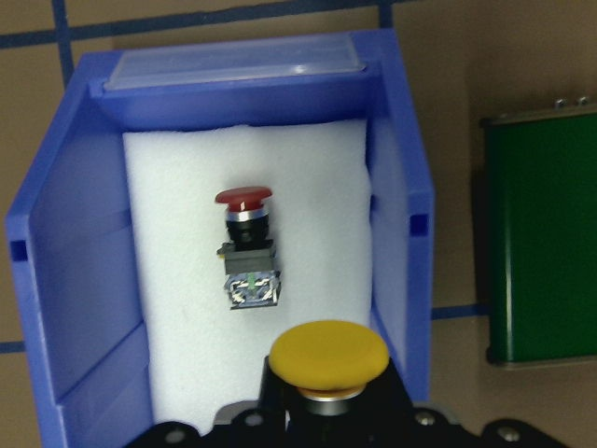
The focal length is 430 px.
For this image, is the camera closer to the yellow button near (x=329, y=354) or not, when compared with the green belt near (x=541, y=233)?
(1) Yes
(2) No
(1) Yes
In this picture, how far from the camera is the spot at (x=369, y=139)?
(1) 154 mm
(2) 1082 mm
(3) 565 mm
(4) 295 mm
(4) 295 mm
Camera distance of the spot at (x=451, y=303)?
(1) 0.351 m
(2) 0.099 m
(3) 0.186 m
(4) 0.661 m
(1) 0.351 m
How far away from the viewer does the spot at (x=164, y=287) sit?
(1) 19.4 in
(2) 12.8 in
(2) 12.8 in
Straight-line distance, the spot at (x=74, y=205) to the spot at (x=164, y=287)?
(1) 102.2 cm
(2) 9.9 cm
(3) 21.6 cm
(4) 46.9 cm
(2) 9.9 cm
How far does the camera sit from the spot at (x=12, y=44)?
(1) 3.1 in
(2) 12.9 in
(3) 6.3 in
(2) 12.9 in
